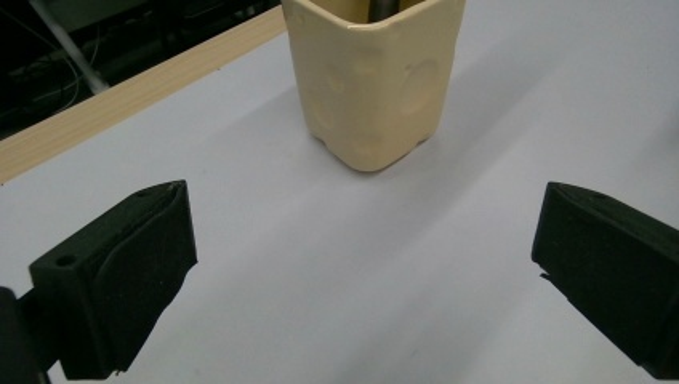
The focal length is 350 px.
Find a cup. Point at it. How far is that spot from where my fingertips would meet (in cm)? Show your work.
Where the fingertips would meet: pixel (370, 198), depth ~ 11.2 cm
Cup: pixel (372, 76), depth ~ 17.7 cm
Ahead = object depth - fingertip depth = 17.7 - 11.2 = 6.5 cm
Right of the fingertips ~ 0.7 cm
Down from the fingertips ~ -6.1 cm
Straight-line distance = sqrt(ahead**2 + right**2 + down**2) = sqrt(6.5**2 + 0.7**2 + (-6.1)**2) = 8.9 cm
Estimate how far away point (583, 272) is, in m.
0.078
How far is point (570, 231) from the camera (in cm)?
8.1
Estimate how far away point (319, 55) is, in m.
0.189
